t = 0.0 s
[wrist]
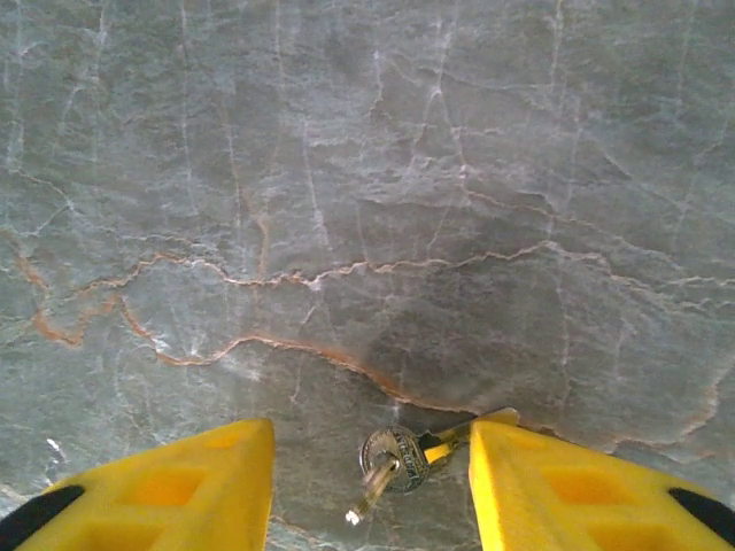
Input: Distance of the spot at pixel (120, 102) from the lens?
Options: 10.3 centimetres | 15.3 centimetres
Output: 10.3 centimetres
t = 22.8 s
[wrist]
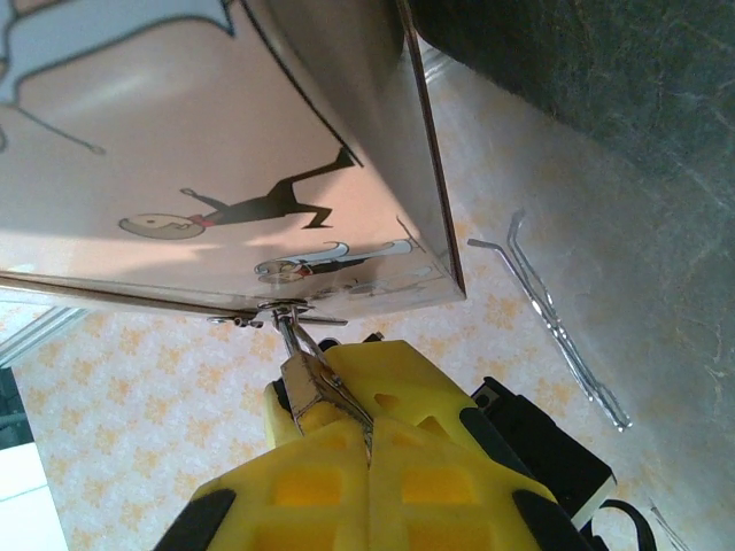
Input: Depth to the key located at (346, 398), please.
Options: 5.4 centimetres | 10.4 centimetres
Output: 10.4 centimetres
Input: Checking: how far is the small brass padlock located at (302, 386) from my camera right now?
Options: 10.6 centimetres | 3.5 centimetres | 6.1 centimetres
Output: 10.6 centimetres
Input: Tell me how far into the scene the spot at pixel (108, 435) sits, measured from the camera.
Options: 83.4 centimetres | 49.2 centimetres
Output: 83.4 centimetres
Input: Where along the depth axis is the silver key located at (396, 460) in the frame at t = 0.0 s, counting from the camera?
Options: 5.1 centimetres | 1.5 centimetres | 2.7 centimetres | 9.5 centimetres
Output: 9.5 centimetres
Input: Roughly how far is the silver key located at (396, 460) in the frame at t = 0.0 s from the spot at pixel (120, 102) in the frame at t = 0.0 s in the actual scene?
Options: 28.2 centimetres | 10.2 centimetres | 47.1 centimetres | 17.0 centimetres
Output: 10.2 centimetres
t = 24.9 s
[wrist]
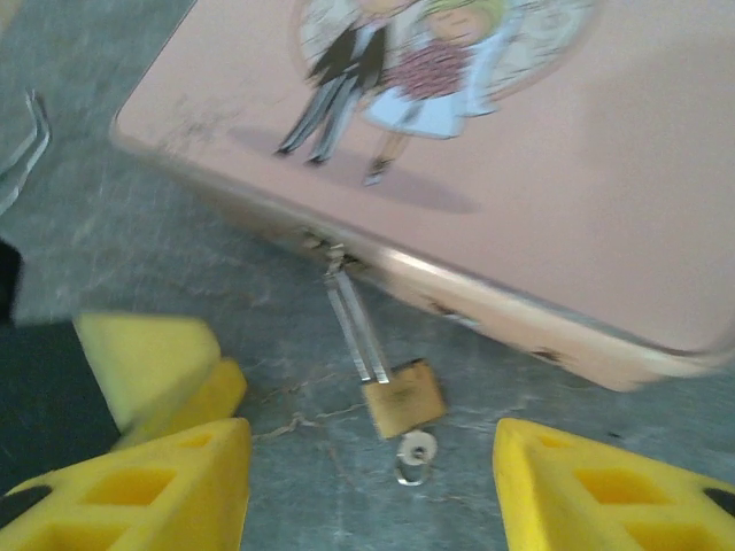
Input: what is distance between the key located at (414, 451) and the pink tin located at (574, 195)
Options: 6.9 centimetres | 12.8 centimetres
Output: 12.8 centimetres
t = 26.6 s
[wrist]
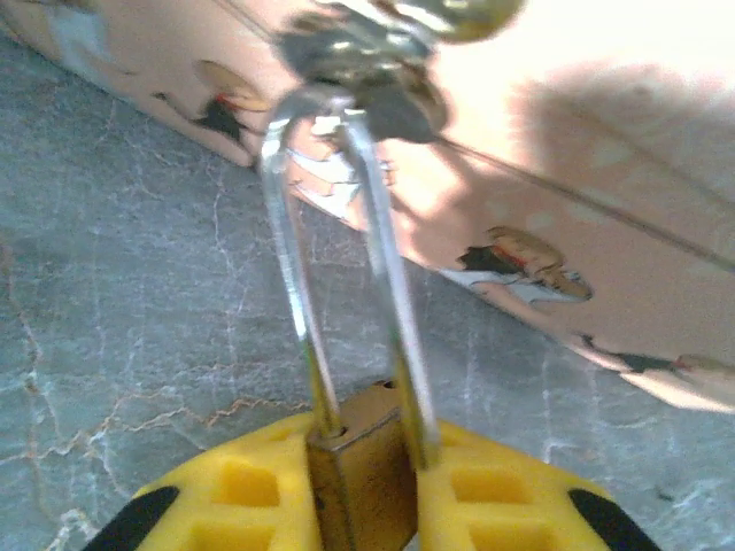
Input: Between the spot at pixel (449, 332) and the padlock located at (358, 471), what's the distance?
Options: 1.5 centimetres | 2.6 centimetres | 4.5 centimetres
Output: 4.5 centimetres
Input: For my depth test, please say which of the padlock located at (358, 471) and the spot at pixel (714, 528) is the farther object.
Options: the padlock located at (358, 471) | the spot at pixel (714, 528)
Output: the spot at pixel (714, 528)
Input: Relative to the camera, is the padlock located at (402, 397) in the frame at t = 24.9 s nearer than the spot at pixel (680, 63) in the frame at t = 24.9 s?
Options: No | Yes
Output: No
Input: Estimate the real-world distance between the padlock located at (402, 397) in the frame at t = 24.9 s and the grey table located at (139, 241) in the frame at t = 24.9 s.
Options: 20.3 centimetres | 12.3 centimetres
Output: 20.3 centimetres
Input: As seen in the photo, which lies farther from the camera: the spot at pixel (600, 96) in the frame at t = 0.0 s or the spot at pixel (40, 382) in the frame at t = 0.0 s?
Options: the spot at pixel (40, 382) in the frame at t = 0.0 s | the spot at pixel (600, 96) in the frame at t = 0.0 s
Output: the spot at pixel (40, 382) in the frame at t = 0.0 s
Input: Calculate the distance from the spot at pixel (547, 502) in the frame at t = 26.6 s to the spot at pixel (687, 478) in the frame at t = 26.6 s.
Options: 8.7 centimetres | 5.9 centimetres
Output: 8.7 centimetres
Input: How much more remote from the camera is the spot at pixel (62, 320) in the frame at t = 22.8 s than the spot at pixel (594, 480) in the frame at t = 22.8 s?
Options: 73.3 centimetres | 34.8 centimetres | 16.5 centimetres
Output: 73.3 centimetres
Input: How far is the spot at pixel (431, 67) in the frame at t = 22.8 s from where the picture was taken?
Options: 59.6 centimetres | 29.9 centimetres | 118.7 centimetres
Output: 29.9 centimetres
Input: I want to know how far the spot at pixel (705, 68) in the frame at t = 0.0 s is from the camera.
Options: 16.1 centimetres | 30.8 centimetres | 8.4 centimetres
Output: 8.4 centimetres
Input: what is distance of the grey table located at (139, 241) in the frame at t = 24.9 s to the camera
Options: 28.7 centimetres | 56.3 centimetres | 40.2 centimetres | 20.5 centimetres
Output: 28.7 centimetres
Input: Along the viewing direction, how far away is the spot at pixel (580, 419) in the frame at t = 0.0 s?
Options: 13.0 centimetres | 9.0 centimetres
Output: 9.0 centimetres
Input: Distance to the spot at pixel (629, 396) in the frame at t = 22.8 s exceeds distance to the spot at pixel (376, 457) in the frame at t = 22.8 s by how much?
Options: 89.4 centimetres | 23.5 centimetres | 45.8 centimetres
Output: 23.5 centimetres
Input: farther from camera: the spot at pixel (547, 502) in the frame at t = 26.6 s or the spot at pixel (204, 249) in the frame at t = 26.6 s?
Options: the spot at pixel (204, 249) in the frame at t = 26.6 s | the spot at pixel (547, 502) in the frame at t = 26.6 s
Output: the spot at pixel (204, 249) in the frame at t = 26.6 s
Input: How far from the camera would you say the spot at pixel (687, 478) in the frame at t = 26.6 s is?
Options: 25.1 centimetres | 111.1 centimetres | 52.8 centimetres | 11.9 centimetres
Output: 11.9 centimetres
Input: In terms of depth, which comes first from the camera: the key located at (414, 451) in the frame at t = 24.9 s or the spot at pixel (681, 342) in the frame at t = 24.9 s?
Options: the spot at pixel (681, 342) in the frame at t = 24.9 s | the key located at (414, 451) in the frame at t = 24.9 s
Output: the spot at pixel (681, 342) in the frame at t = 24.9 s
